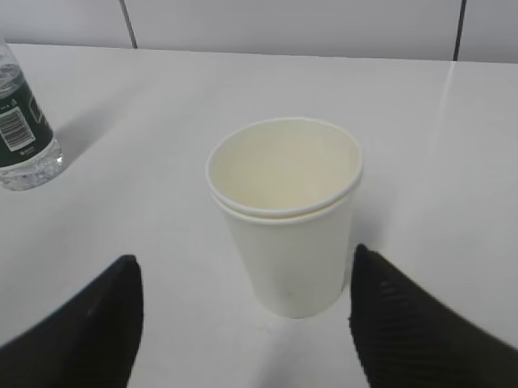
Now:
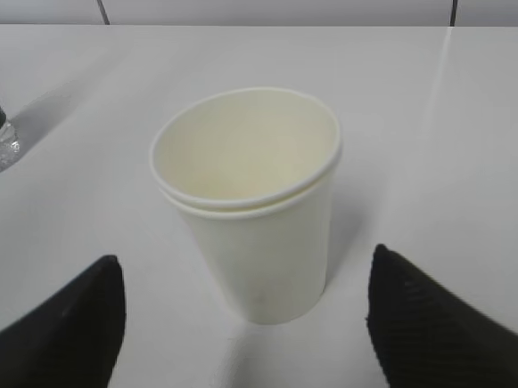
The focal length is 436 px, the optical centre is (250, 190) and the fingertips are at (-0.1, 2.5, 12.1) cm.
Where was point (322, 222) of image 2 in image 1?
[345, 229]
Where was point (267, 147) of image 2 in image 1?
[298, 167]
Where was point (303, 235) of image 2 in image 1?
[329, 240]
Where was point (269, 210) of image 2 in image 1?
[301, 219]
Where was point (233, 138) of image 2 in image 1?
[269, 158]
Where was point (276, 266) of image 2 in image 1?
[305, 265]
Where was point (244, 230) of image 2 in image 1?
[280, 234]
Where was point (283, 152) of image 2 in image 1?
[312, 172]
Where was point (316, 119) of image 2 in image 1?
[343, 146]
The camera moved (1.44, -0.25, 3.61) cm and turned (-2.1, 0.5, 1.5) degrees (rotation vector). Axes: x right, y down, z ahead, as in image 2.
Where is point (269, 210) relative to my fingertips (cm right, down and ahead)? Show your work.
Same point in image 1: (301, 219)
Lens distortion: small
Without the rotation = (301, 219) rotated by (2.1, -0.5, -1.5) degrees = (298, 202)
Shift in x = 298 - 269 = 29 px
Pixels from centre = 298 - 250 = 48 px
Depth = (focal length · move right - pixels from centre · move ahead) / shift = (436 · 1.44 - 48 · 3.61) / 29 = (627.84 - 173.28) / 29 = 454.56 / 29 = 15.7 cm
Right of the camera = (x - centre x) · depth / focal length = (269 - 250) · 15.7 / 436 = 0.7 cm
Down from the camera = (y - centre y) · depth / focal length = (210 - 190) · 15.7 / 436 = 0.7 cm
Offset = (right, down, depth) - fingertips = (0.7, 0.7, 15.7) - (-0.1, 2.5, 12.1) = (0.8, -1.8, 3.6) cm
Between the fingers? no
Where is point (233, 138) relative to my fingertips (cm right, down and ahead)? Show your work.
Same point in image 1: (269, 158)
Lens distortion: small
Without the rotation = (269, 158) rotated by (2.1, -0.5, -1.5) degrees = (264, 141)
Shift in x = 264 - 233 = 31 px
Pixels from centre = 264 - 250 = 14 px
Depth = (focal length · move right - pixels from centre · move ahead) / shift = (436 · 1.44 - 14 · 3.61) / 31 = (627.84 - 50.54) / 31 = 577.3 / 31 = 18.6 cm
Right of the camera = (x - centre x) · depth / focal length = (233 - 250) · 18.6 / 436 = -0.7 cm
Down from the camera = (y - centre y) · depth / focal length = (138 - 190) · 18.6 / 436 = -2.2 cm
Offset = (right, down, depth) - fingertips = (-0.7, -2.2, 18.6) - (-0.1, 2.5, 12.1) = (-0.6, -4.7, 6.5) cm
Between the fingers? no
